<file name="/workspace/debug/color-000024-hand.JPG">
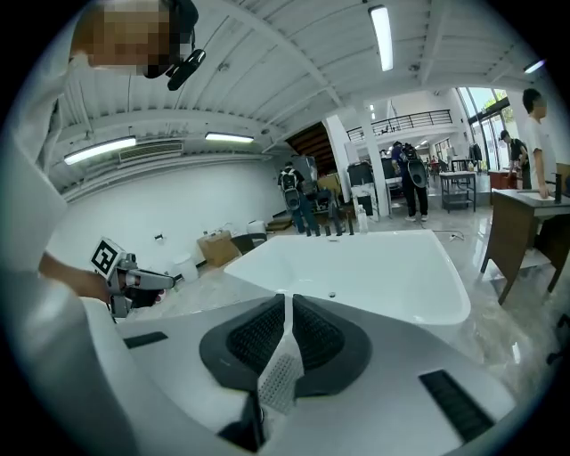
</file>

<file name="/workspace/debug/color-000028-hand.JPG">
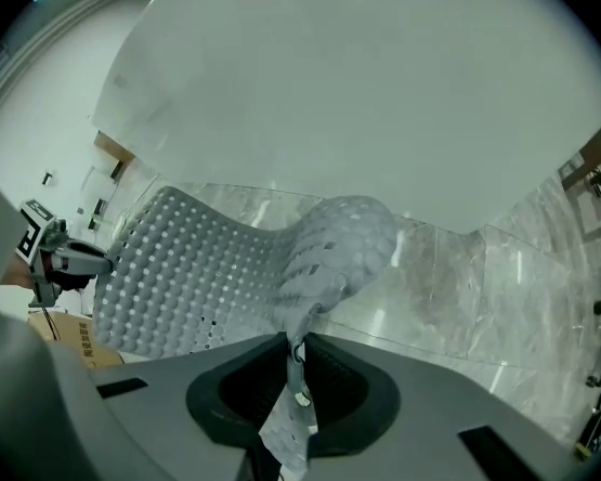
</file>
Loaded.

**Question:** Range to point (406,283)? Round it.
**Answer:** 0.4 metres

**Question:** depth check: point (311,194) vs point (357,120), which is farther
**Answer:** point (311,194)

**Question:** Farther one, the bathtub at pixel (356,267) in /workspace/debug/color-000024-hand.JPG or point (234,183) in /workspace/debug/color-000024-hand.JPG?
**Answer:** point (234,183) in /workspace/debug/color-000024-hand.JPG

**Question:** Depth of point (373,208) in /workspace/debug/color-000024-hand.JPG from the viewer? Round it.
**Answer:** 2.4 metres

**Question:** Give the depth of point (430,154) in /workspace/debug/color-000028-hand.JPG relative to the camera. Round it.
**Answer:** 0.2 metres

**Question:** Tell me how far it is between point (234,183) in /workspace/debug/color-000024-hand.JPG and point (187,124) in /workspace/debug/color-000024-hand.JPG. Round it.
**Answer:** 2.1 metres

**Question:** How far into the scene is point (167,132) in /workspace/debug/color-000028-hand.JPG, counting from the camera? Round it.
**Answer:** 0.4 metres

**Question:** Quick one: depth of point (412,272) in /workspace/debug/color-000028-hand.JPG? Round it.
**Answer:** 0.4 metres

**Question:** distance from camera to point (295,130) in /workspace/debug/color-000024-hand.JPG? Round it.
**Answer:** 2.9 metres

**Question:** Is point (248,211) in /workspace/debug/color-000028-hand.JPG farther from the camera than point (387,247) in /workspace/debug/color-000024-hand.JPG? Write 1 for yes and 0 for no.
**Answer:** 0

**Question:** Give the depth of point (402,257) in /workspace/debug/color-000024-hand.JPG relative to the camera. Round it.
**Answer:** 0.7 metres

